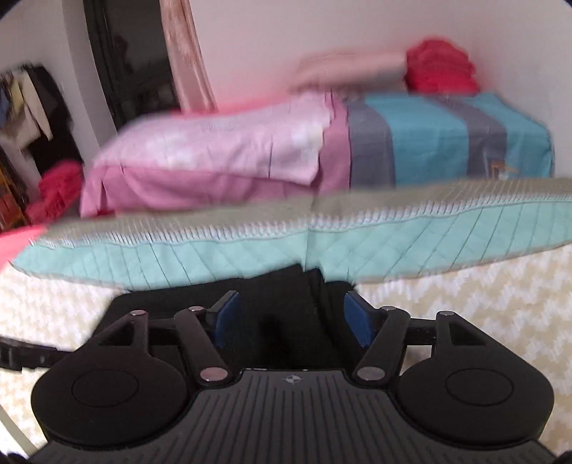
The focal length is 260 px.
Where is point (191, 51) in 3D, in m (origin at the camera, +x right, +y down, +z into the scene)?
(-0.512, -0.932, 1.082)

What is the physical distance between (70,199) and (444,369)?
6.268 ft

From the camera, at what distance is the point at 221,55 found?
3.560 ft

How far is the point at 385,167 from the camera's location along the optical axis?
0.703 m

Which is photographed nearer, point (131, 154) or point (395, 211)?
point (395, 211)

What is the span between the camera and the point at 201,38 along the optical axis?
1.031m

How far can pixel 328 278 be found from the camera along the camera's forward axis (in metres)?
0.237

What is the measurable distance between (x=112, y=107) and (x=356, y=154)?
173.6cm

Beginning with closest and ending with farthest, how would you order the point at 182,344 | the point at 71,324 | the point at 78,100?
the point at 182,344 < the point at 71,324 < the point at 78,100

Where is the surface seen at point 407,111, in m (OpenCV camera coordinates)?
(0.361, -0.387, 0.737)

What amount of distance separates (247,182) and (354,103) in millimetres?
463

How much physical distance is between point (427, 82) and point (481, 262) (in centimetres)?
106.1

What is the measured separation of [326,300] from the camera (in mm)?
191

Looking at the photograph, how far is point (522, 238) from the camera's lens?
211mm

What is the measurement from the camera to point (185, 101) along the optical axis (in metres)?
1.244

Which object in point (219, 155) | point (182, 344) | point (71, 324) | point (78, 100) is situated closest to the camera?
point (182, 344)

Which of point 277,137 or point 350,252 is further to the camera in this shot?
point 277,137

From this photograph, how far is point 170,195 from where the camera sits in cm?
73.1

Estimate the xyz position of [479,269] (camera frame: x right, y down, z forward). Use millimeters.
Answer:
(170, 32, 204)

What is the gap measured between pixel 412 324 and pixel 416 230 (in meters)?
0.199

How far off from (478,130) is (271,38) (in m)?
0.963

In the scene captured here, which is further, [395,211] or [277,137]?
[277,137]

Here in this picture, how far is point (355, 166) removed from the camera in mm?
709
